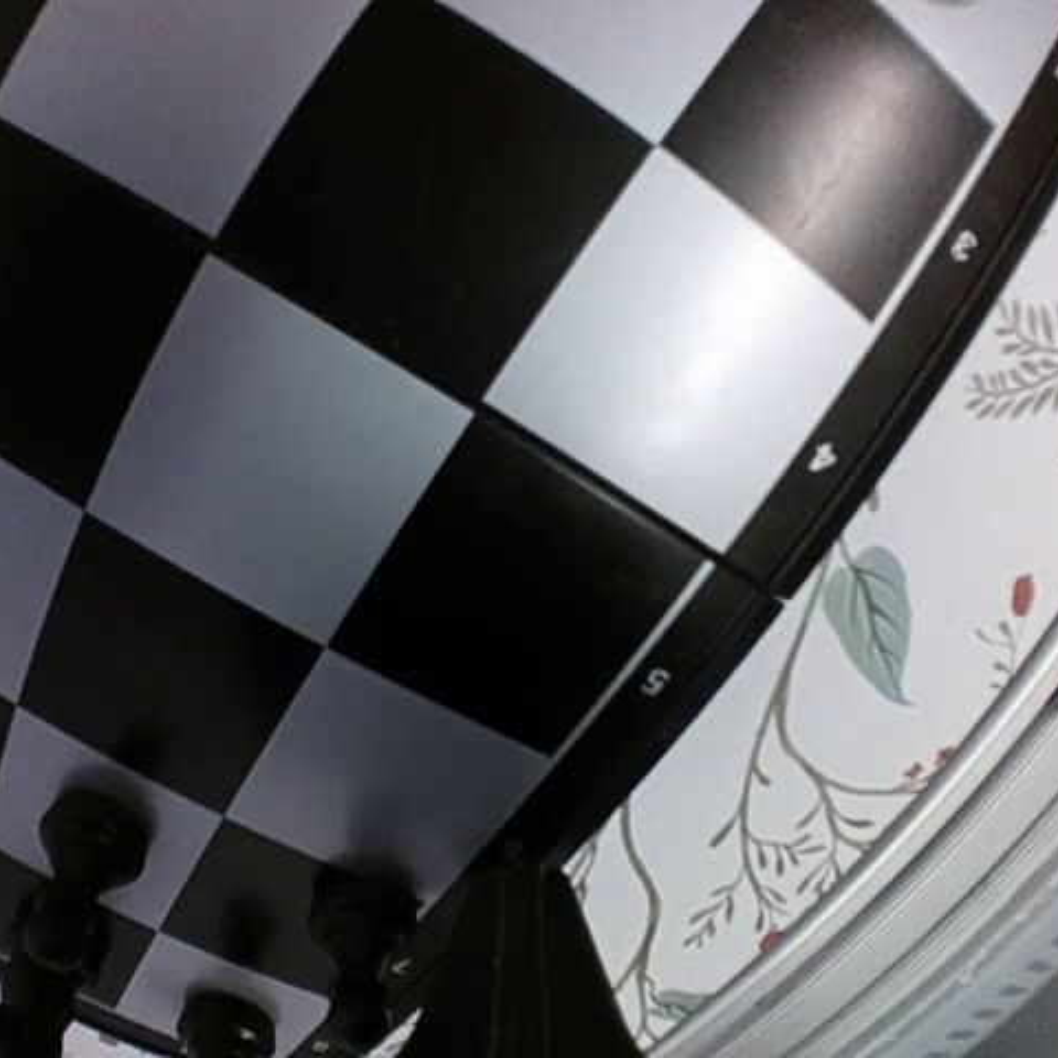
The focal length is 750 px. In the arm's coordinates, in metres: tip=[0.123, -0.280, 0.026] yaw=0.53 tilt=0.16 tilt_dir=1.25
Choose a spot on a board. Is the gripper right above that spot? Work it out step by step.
Board: pixel (369, 441)
Spot straight below the gripper: (514, 875)
Error right in the picture ≈ -0.014 m
Error up in the picture ≈ 0.063 m
Picture right, in the arm's axes = (cos(yaw), sin(yaw)) = (cos(0.53), sin(0.53)) = (0.863, 0.506)
Picture up, in the arm's axes = (-sin(yaw), cos(yaw)) = (-0.506, 0.863)
Move = error right * picture right + error up * picture up = -0.014 * (0.863, 0.506) + 0.063 * (-0.506, 0.863) = (-0.044, 0.047) m
Target = tip + move = (0.123, -0.280) + (-0.044, 0.047) = (0.079, -0.233) m
Length of the move = sqrt((-0.044)^2 + 0.047^2) = 0.064 m
Lined up (within 0.02 m)? 0.064 >= 0.02, so no
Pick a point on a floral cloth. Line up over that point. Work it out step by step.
Floral cloth: pixel (964, 552)
Spot straight below the gripper: (514, 875)
Error right in the picture ≈ 0.075 m
Error up in the picture ≈ 0.039 m
Picture right, in the arm's axes = (cos(yaw), sin(yaw)) = (cos(0.53), sin(0.53)) = (0.863, 0.506)
Picture up, in the arm's axes = (-sin(yaw), cos(yaw)) = (-0.506, 0.863)
Move = error right * picture right + error up * picture up = 0.075 * (0.863, 0.506) + 0.039 * (-0.506, 0.863) = (0.045, 0.072) m
Target = tip + move = (0.123, -0.280) + (0.045, 0.072) = (0.168, -0.208) m
Length of the move = sqrt(0.045^2 + 0.072^2) = 0.085 m
Lined up already (within 0.02 m)? 0.085 >= 0.02, so no
